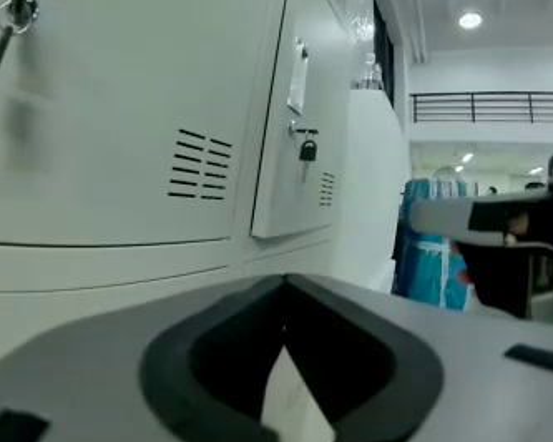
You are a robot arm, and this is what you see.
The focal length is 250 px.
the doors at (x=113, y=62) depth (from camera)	135 mm.
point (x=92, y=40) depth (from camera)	117 mm.
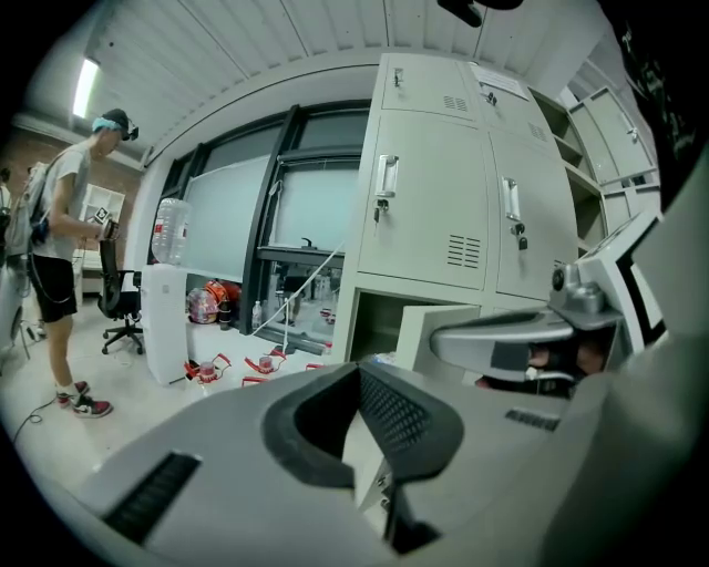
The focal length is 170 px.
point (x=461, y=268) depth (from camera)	303 mm.
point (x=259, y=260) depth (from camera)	1256 mm.
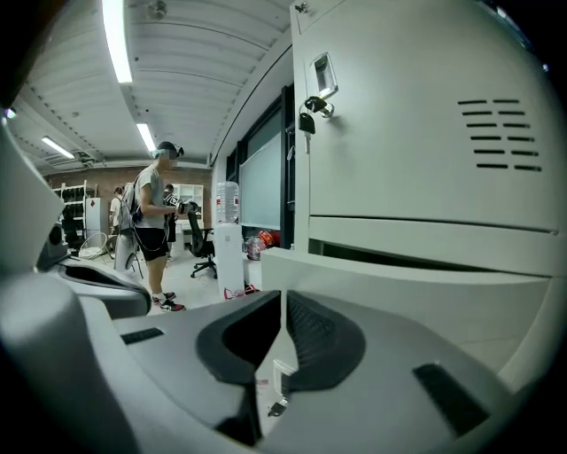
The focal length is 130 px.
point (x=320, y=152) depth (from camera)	162 mm.
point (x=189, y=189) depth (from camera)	3512 mm.
